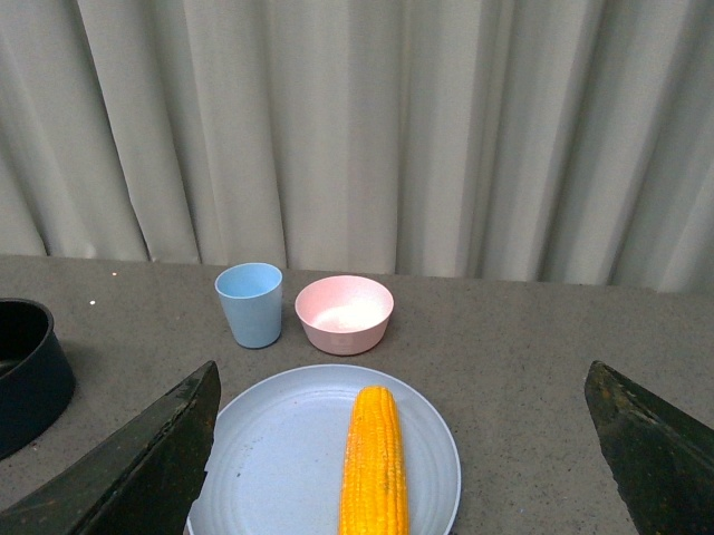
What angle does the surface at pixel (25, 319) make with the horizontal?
84°.

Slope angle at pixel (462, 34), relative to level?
88°.

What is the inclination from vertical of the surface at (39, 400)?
6°.

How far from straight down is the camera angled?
60°.

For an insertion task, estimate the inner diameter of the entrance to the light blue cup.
2.8 in.

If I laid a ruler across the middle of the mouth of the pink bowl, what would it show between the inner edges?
4.4 in.

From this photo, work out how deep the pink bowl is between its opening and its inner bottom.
1.8 in.

